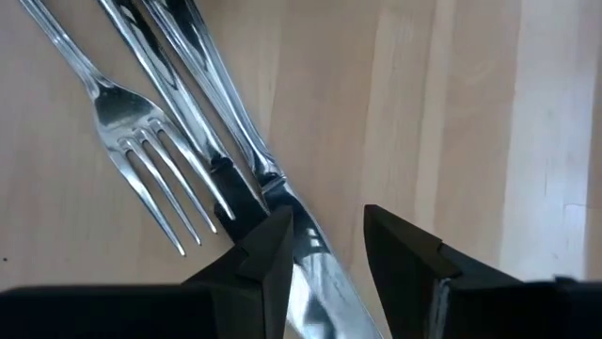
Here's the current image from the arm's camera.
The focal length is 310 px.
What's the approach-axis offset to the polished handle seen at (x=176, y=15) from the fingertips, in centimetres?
4.6 centimetres
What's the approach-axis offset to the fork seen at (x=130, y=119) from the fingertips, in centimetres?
2.6 centimetres
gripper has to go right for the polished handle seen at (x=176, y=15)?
No
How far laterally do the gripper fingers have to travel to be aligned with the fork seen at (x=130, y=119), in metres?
Left by 0.079 metres
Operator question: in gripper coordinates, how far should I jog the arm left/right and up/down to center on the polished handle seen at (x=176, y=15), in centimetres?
Left by 6.3 centimetres; up by 7.1 centimetres
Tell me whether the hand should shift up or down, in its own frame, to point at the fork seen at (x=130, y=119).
Up
